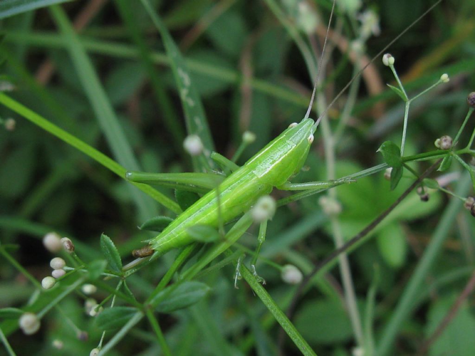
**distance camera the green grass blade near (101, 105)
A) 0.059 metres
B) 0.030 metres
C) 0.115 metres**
C

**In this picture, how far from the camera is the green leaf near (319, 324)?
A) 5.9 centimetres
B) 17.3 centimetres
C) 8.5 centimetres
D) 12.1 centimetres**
D

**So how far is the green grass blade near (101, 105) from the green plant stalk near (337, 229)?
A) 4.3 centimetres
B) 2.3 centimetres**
A

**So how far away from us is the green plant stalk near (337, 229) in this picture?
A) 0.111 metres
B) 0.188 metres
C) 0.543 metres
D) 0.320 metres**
A

